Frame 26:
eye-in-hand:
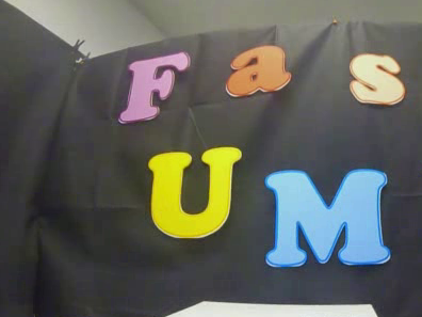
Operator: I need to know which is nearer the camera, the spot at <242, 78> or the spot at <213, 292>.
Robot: the spot at <213, 292>
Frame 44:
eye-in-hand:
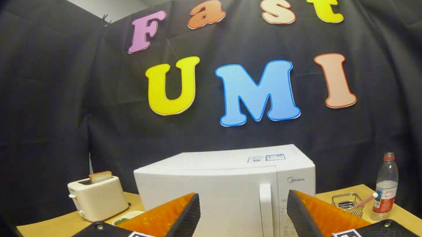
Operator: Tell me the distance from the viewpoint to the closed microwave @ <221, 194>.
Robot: approximately 33.7 centimetres
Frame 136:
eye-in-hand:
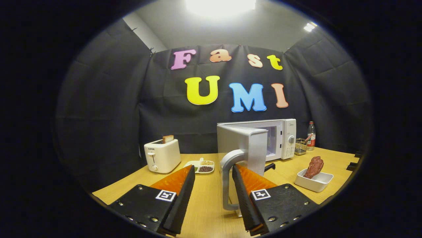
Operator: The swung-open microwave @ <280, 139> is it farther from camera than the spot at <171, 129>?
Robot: no
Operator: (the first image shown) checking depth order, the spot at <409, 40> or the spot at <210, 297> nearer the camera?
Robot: the spot at <210, 297>
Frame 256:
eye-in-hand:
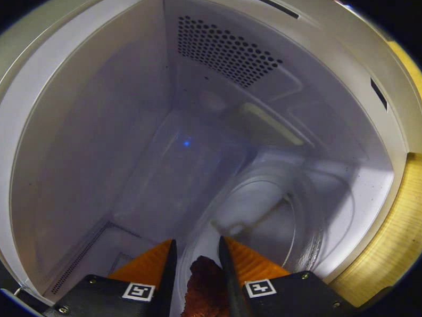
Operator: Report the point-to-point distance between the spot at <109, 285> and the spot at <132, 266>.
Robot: approximately 3.0 centimetres
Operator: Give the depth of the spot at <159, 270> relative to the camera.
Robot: approximately 8.0 centimetres
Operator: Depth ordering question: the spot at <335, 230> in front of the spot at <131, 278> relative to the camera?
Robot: no
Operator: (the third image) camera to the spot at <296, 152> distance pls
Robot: approximately 49.7 centimetres
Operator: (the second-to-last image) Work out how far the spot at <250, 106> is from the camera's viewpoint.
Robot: approximately 89.5 centimetres
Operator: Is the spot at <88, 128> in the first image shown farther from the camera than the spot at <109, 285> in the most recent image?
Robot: yes
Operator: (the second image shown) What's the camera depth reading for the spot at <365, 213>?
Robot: approximately 32.6 centimetres
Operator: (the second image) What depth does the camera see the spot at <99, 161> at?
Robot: approximately 94.6 centimetres
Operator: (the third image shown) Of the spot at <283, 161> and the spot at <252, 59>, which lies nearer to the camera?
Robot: the spot at <283, 161>
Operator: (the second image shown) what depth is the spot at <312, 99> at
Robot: approximately 71.0 centimetres
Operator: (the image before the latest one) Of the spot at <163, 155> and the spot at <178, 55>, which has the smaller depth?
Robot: the spot at <163, 155>
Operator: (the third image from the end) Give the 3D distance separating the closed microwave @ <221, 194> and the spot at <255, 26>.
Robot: approximately 88.3 centimetres
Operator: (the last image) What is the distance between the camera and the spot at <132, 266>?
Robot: approximately 8.0 centimetres
